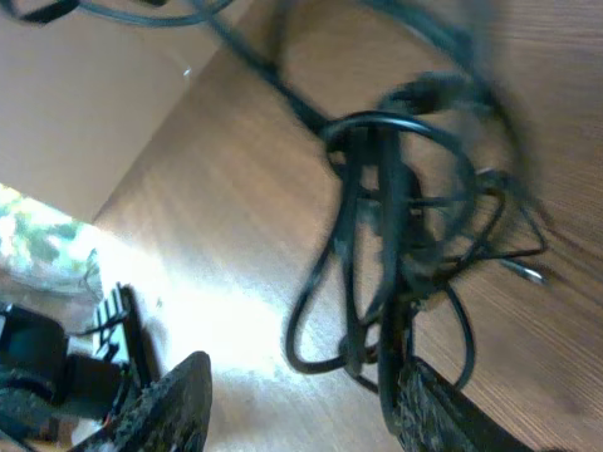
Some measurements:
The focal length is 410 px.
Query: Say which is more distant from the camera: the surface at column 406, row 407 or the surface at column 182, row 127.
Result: surface at column 182, row 127
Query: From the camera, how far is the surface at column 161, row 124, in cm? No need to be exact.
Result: 88
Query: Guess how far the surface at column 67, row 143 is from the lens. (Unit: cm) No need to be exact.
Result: 82
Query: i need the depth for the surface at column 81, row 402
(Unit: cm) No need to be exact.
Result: 41
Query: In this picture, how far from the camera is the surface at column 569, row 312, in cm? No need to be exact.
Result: 23
